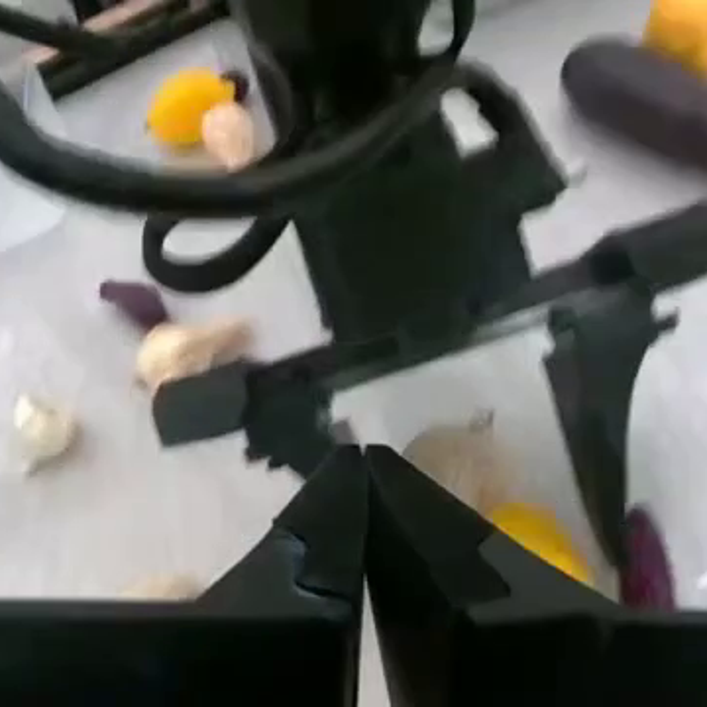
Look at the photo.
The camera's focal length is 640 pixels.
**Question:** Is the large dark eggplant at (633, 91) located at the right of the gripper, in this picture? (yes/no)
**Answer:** Yes.

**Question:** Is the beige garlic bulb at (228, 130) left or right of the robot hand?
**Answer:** Left.

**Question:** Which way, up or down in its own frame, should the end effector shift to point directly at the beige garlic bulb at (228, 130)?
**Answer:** Up.

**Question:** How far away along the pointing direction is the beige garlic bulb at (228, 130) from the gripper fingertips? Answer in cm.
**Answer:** Approximately 37.6 cm.

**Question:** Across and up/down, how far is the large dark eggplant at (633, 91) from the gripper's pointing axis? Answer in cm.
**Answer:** Right by 16.1 cm, then up by 7.0 cm.

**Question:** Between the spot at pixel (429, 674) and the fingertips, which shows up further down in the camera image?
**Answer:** The spot at pixel (429, 674).

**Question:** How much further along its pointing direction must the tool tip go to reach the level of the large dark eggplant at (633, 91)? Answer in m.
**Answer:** Approximately 0.263 m.

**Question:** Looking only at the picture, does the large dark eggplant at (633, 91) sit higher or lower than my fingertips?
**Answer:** Higher.

